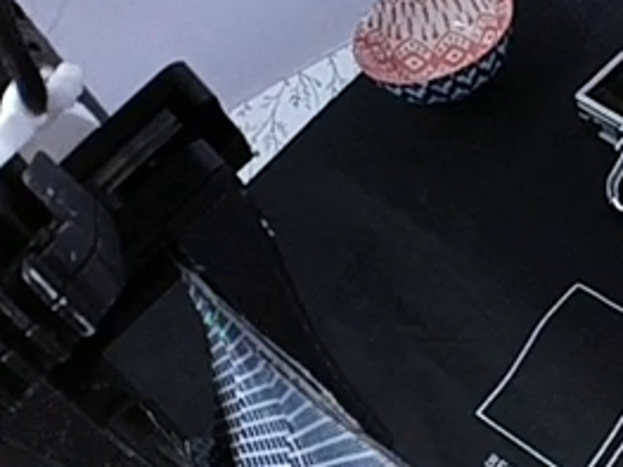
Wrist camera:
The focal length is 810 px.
Now determine: point (103, 425) or point (380, 141), which is farther from the camera?
a) point (380, 141)
b) point (103, 425)
Answer: a)
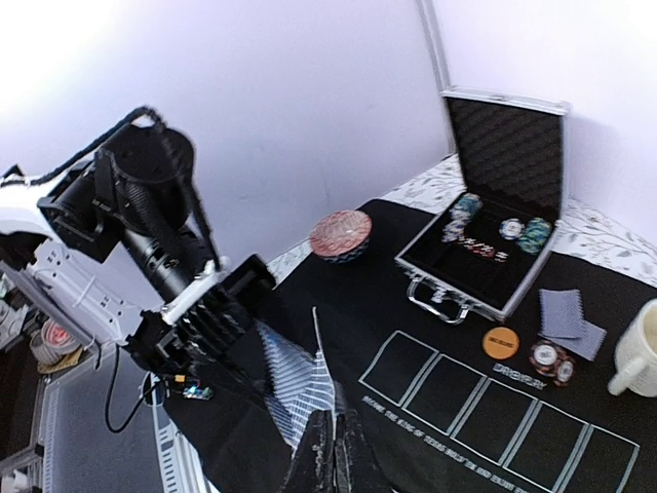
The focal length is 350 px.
Now determine: point (522, 329) or point (585, 401), which is farther from the camera?
a) point (522, 329)
b) point (585, 401)
Answer: a)
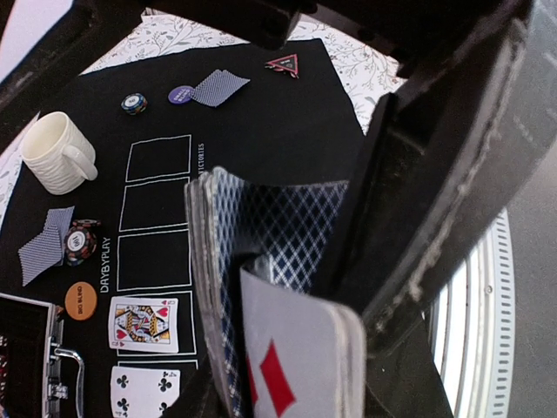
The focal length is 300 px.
Now determine: point (74, 389) or point (273, 29), which is farther from the camera?
a) point (273, 29)
b) point (74, 389)
Answer: b)
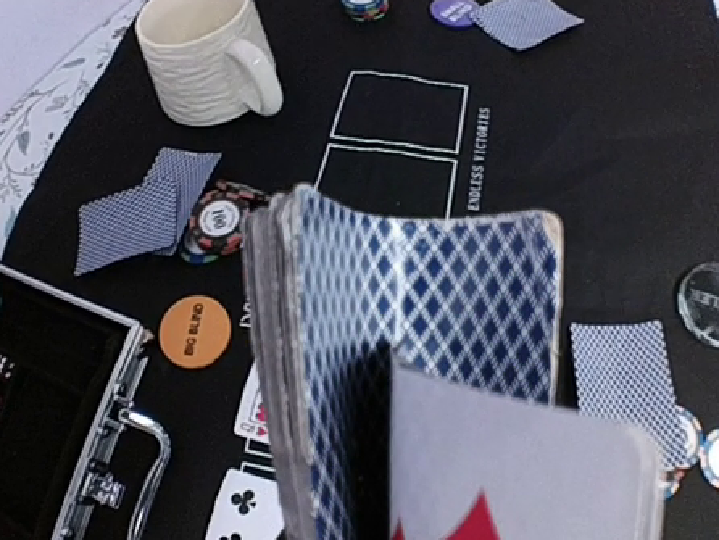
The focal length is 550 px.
Now determine: point (419, 29) or point (245, 439), which is farther from the camera?
a) point (419, 29)
b) point (245, 439)
Answer: a)
